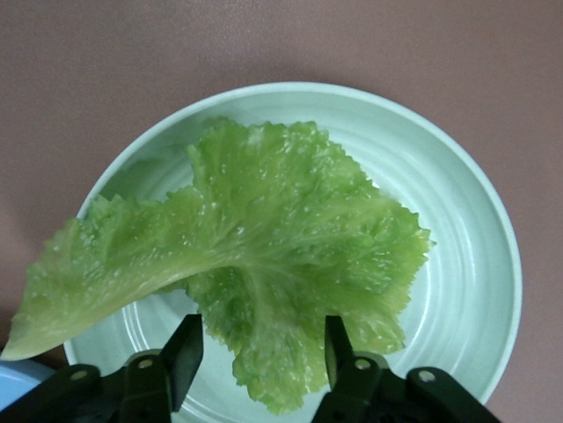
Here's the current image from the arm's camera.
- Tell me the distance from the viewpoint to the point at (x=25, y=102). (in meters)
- Approx. 0.149 m.
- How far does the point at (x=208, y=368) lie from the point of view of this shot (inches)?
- Approx. 6.7 in.
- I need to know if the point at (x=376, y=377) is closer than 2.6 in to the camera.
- No.
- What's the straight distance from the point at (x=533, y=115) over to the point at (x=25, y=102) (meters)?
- Approx. 0.231 m.
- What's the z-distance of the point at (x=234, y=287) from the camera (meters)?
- Approx. 0.146 m.
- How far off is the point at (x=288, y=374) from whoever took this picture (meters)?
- Approx. 0.148 m.
